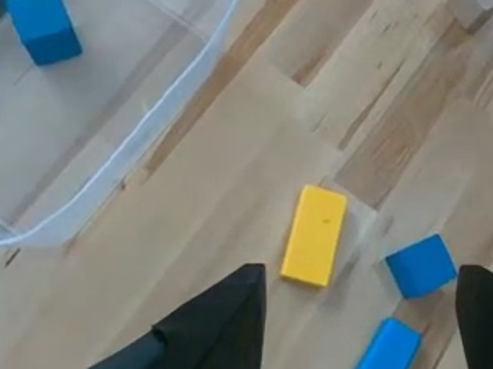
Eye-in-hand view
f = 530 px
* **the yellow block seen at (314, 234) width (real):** 3 centimeters
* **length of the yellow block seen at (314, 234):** 6 centimeters
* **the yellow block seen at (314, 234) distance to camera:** 33 centimeters
